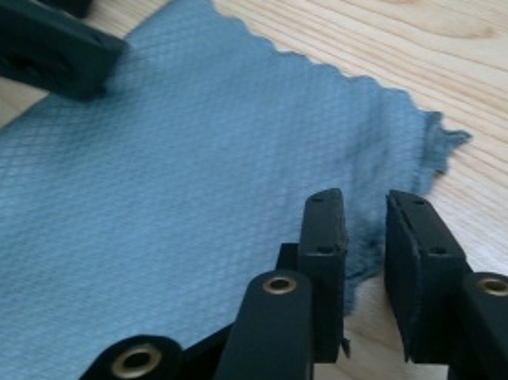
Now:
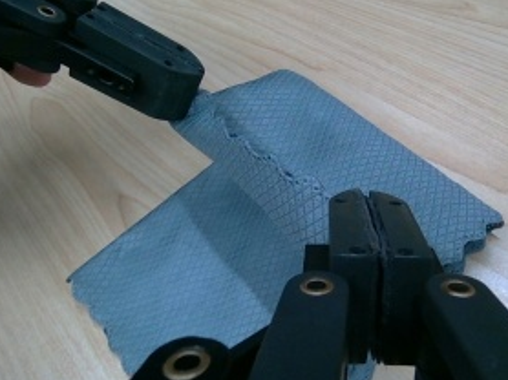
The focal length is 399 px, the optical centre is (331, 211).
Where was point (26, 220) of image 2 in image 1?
out of view
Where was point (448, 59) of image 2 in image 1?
[280, 44]
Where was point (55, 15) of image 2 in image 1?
moved
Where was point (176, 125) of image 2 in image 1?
moved
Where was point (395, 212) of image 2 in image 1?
on the gripper
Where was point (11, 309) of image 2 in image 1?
out of view
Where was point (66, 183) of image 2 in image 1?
out of view
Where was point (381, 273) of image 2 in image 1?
on the gripper
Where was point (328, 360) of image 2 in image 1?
on the gripper
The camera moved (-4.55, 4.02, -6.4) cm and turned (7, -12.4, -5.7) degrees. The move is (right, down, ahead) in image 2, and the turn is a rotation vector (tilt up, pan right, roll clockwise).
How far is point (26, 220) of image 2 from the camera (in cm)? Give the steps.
Match in image 1: out of view, so can't triangulate
Depth by eye ≈ 20.5 cm
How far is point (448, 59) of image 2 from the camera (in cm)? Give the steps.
Match in image 1: (280, 44)
Lens distortion: small
Without the rotation = (280, 44) rotated by (-7, 12.4, 5.7) degrees = (381, 99)
Parallax in x = 381 − 448 = -67 px
Pixels from centre = 381 − 331 = 50 px
Depth = (focal length × move right − pixels from centre × move ahead) / parallax = (399 × (-4.55) − 50 × (-6.4)) / (-67) = (-1815.45 − (-320)) / (-67) = -1495.45 / (-67) = 22.3 cm
